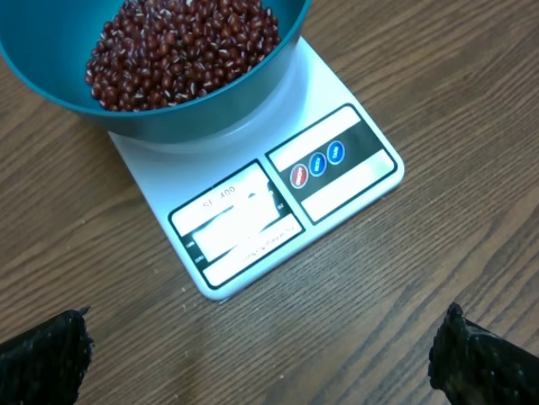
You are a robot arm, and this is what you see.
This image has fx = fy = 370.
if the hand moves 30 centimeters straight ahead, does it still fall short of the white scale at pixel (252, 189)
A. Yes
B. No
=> B
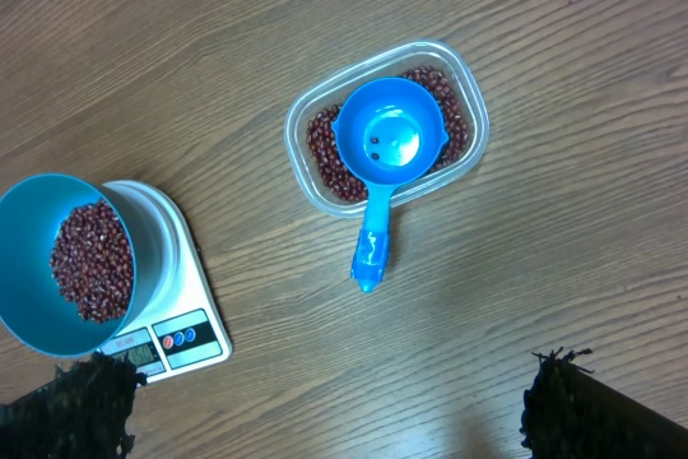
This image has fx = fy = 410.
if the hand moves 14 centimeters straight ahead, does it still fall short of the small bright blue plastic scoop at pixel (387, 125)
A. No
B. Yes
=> B
